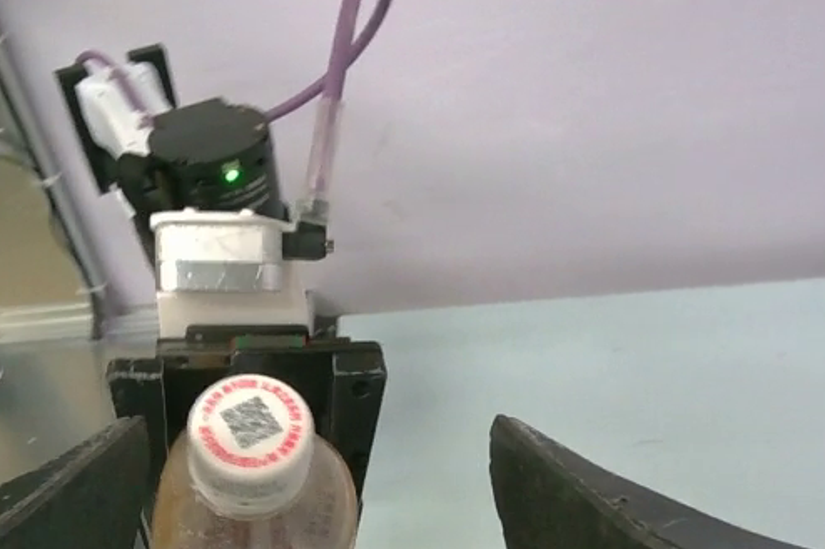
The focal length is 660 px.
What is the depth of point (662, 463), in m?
0.628
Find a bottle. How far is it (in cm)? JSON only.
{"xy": [254, 514], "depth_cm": 16.1}
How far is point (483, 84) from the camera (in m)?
0.722
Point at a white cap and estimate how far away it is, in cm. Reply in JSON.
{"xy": [251, 428], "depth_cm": 15.4}
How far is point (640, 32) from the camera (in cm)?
68.1
